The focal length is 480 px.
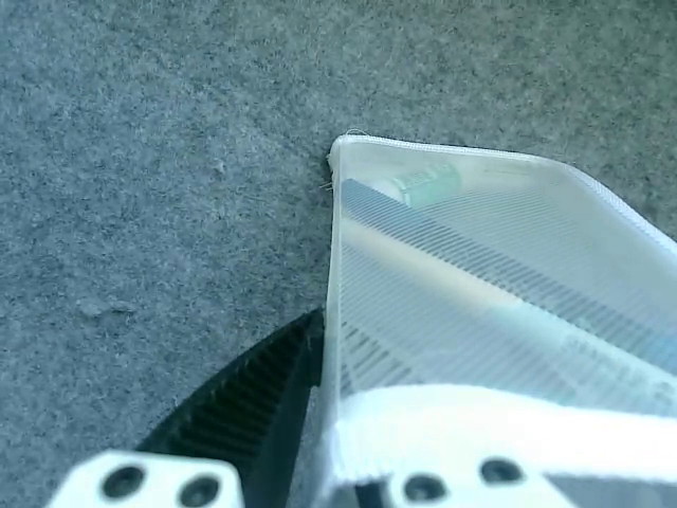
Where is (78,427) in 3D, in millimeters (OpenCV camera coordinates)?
(-142, 96, 263)

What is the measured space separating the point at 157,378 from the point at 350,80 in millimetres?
194

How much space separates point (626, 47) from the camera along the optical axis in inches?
10.28

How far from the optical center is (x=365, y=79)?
26.1 centimetres

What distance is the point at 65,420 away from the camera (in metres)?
0.263

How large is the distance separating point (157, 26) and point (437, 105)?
158 mm

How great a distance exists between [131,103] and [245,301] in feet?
0.407

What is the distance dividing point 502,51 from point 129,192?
21.7 cm

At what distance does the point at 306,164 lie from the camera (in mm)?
261

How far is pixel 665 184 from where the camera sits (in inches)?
10.32

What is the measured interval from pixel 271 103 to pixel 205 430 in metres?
0.207

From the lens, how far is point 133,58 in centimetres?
26.1

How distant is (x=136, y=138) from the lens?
0.261 metres

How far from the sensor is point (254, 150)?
26.1 cm

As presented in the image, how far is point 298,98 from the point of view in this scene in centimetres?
26.1

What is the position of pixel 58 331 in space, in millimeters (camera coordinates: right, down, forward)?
(-152, 43, 263)

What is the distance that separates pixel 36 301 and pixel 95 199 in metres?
0.065

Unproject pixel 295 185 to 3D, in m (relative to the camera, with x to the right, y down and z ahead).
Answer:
(-0.023, -0.036, 0.261)
